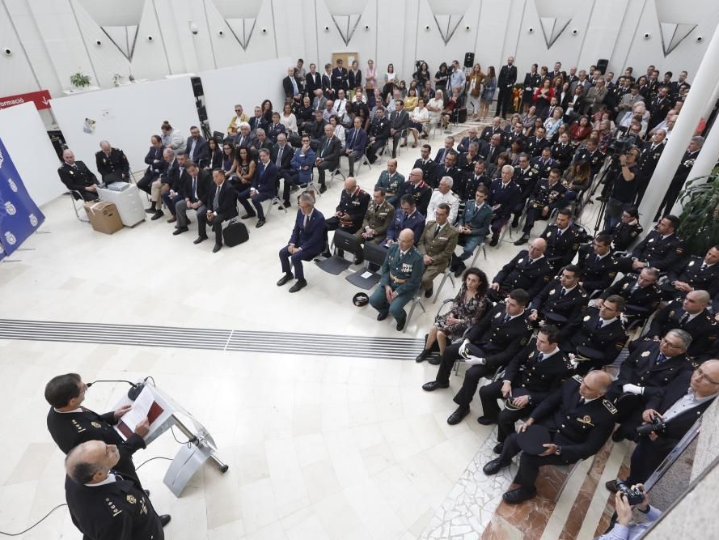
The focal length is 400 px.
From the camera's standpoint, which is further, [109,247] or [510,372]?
[109,247]

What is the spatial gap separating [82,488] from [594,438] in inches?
132

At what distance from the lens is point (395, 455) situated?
11.9 feet

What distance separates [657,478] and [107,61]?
13.7m

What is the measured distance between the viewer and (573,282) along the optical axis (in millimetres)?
4184

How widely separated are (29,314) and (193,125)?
6.82 meters

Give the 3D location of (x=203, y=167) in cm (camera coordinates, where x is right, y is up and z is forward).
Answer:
(-331, 219, 861)

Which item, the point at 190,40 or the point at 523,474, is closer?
the point at 523,474

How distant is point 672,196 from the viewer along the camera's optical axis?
21.1 ft

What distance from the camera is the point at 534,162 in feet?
22.8

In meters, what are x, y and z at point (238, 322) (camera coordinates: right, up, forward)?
(-1.57, -0.68, 5.24)

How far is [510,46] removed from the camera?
13.4m

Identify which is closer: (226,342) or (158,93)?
(226,342)

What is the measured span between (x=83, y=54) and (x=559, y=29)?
45.1 feet

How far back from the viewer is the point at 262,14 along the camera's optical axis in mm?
12991

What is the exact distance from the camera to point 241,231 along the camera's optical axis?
271 inches

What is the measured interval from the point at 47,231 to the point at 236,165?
3.51m

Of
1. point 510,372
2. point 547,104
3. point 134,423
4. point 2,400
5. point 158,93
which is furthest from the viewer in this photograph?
point 547,104

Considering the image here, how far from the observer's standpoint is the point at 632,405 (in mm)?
3431

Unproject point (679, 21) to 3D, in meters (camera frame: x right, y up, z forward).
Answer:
(9.35, 7.25, 11.39)

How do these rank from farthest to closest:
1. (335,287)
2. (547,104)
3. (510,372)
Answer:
(547,104)
(335,287)
(510,372)

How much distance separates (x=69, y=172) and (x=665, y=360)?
29.8 feet

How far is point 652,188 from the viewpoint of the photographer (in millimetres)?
5962
